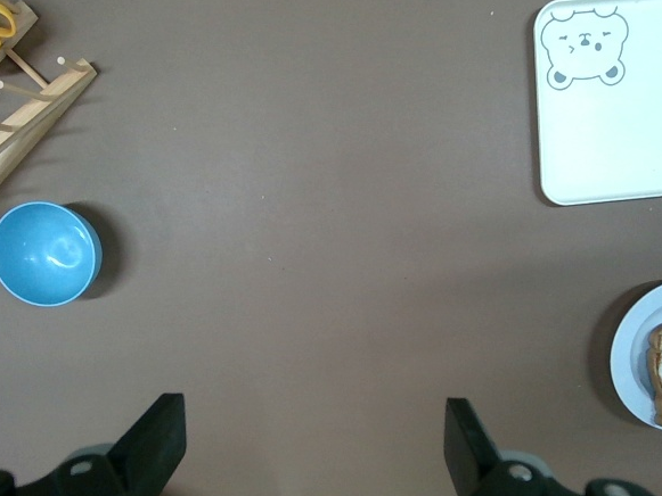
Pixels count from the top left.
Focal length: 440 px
The segment joining the plate at pixel 632,354 and pixel 394,325 has a length of 342 millimetres.
The plate at pixel 632,354 appears at a camera distance of 608 millimetres.
The depth of pixel 269,196 is 610 millimetres.
